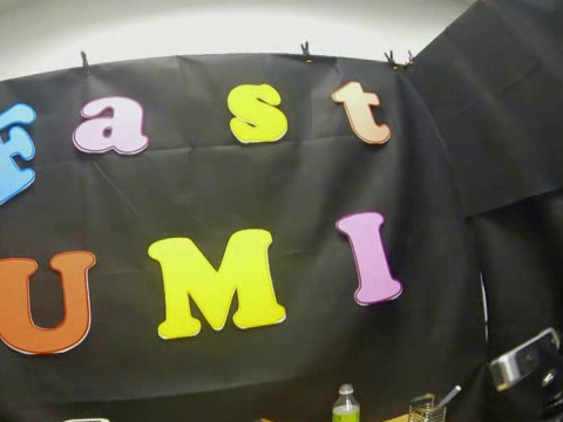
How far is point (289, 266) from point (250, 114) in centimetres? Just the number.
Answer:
57.1
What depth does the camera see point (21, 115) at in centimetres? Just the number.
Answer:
96.1
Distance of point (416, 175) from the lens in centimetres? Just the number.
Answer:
131.2
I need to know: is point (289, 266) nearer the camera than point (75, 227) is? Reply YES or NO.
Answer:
NO
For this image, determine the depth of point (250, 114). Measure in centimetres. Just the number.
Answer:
120.9
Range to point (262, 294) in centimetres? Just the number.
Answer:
99.8
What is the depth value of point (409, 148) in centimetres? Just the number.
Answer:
135.0
